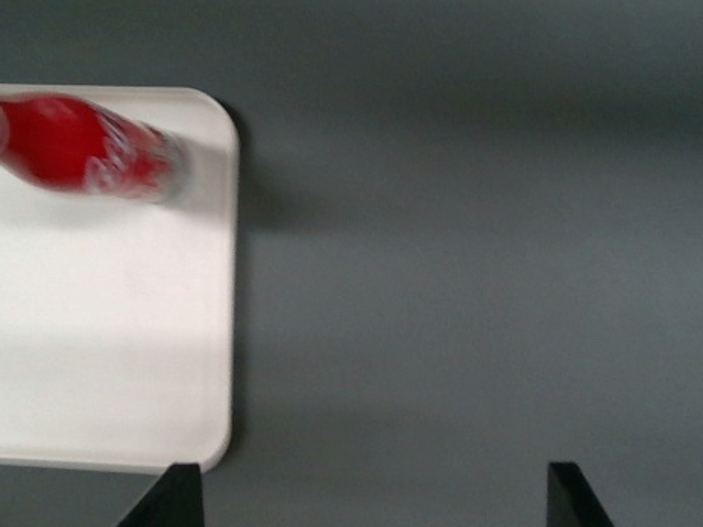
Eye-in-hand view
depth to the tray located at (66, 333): 446 millimetres
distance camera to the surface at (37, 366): 450 millimetres
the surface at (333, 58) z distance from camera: 417 millimetres
